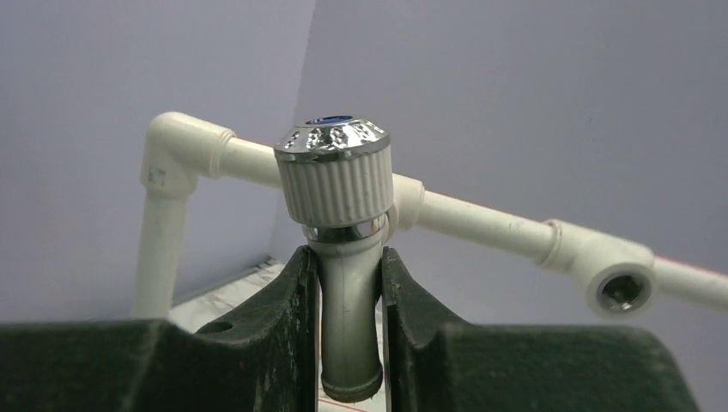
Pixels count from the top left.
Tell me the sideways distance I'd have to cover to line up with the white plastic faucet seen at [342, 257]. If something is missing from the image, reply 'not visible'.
Left 0.3 cm.
